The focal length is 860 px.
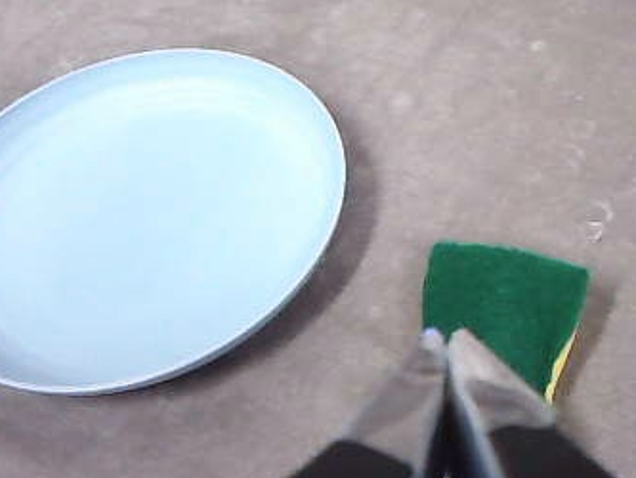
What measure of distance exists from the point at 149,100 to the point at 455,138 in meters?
0.17

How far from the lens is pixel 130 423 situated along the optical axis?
0.38m

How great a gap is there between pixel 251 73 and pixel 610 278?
217 millimetres

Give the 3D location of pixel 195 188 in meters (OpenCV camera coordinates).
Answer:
(-0.060, -0.026, 0.445)

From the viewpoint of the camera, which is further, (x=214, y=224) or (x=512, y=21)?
(x=512, y=21)

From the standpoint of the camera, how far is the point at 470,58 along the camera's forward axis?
0.47m

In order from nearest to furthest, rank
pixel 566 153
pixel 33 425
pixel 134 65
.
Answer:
pixel 33 425 < pixel 566 153 < pixel 134 65

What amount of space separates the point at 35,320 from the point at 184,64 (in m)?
0.16

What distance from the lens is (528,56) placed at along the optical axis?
46.8 centimetres

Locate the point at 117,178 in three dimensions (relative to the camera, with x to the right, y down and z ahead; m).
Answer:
(-0.100, -0.031, 0.457)

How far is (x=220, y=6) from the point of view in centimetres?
53.8

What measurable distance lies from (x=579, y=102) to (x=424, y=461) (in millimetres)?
376

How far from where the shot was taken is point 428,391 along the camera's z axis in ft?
0.36

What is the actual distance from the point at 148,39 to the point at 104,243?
0.15 meters

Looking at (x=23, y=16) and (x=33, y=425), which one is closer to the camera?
(x=33, y=425)

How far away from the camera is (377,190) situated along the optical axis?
43.0 cm

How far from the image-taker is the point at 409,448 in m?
0.10

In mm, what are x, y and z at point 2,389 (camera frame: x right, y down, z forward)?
(-134, 64, 402)

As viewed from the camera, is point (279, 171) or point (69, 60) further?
point (69, 60)

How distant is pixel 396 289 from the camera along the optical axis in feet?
1.29

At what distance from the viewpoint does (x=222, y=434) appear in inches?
14.52

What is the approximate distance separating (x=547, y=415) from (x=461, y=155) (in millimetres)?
341

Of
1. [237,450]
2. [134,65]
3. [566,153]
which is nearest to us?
[237,450]
